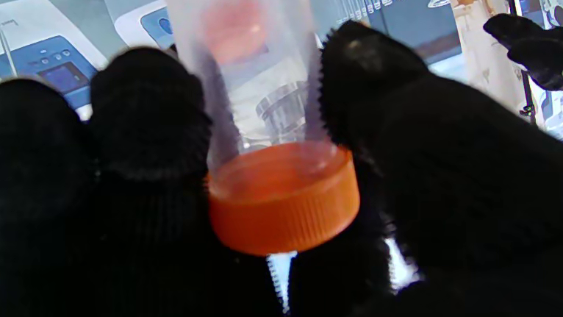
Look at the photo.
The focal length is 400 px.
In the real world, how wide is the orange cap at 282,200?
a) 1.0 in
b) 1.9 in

a)

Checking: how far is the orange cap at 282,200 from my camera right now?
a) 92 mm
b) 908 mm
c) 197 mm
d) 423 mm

a)

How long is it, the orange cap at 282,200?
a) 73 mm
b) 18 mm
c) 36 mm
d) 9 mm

c)

